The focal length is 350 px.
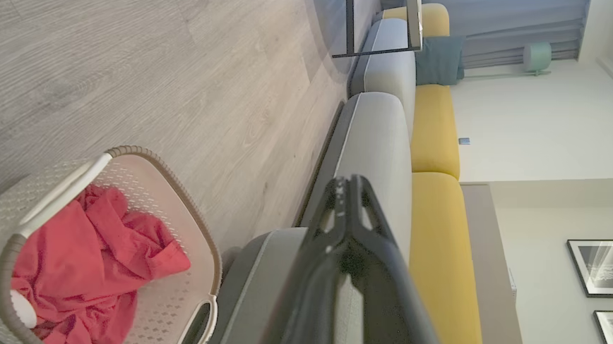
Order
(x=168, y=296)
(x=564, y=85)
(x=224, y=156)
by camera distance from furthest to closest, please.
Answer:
(x=564, y=85)
(x=224, y=156)
(x=168, y=296)

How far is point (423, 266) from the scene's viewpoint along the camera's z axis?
1.684 m

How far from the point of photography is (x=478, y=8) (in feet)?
11.339

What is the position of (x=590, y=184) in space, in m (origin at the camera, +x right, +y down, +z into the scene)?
(2.050, 0.104, 2.217)

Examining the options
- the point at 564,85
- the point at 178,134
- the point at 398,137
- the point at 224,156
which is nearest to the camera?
the point at 178,134

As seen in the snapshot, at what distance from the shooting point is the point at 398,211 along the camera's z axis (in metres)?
1.318

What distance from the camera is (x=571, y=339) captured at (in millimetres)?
1776

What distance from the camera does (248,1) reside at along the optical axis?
0.982 meters

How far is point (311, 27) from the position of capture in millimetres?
1473

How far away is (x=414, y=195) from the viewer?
2.054 meters

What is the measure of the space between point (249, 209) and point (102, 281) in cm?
51.2

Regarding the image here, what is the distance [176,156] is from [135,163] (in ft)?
0.846

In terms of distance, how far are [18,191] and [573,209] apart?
10.081ft

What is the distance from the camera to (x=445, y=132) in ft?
7.919

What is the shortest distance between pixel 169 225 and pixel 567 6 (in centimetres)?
438.2

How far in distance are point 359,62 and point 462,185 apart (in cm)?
120.3

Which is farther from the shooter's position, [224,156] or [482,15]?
[482,15]

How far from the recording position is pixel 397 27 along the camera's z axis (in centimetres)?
254.3

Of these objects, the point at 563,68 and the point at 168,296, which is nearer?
the point at 168,296

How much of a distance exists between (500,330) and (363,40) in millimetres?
2043

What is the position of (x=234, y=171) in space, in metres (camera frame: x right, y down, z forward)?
(-0.181, -0.004, 0.912)

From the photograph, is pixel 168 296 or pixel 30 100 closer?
pixel 30 100

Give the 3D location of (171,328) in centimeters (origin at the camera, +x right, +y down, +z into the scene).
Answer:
(-19.5, 22.8, 54.9)
